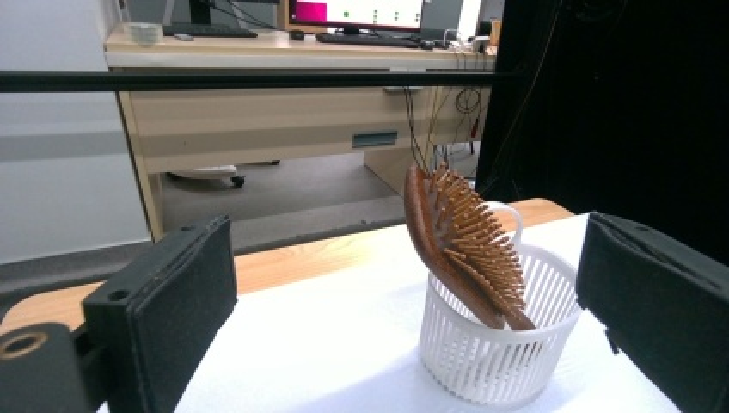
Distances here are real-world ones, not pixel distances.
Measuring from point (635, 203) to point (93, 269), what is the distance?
188.0 centimetres

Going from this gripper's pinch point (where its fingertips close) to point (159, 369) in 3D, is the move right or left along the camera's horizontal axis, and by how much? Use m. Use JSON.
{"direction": "left", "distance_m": 0.045}

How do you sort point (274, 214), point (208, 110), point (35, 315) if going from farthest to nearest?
point (274, 214), point (208, 110), point (35, 315)

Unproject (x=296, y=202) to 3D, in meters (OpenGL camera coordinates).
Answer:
(-0.336, 0.022, -1.824)

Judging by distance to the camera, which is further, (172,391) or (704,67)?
(704,67)

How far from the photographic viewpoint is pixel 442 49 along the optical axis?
5.324ft

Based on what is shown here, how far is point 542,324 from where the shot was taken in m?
0.35

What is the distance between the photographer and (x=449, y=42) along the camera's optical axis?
1728 millimetres

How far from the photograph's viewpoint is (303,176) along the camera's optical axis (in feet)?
6.82

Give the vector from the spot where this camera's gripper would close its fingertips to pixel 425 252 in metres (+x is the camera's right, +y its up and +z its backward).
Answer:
(0.024, -0.018, -0.093)

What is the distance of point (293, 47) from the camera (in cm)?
132.4

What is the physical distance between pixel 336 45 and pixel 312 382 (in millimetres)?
1383

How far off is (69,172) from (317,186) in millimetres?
1065

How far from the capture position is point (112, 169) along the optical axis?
1202 mm

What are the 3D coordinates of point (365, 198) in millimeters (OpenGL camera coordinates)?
(-1, 41, -1916)

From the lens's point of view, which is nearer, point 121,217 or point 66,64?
point 66,64

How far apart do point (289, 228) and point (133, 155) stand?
0.65 meters

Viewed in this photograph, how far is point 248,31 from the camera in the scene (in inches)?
56.58

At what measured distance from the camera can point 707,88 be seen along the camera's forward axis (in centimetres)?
106.0

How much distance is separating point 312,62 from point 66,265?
42.90 inches

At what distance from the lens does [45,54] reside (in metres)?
1.01

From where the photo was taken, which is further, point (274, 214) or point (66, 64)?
point (274, 214)

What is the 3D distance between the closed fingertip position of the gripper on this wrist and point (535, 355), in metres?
0.23

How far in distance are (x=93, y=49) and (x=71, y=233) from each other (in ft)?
2.00

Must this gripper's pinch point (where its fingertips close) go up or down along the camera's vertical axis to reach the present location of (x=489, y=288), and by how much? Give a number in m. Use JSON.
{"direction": "down", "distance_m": 0.042}

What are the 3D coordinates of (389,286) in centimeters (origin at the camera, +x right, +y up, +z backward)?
(2.7, -9.2, -42.9)

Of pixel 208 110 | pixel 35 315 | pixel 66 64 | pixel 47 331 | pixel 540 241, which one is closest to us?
pixel 47 331
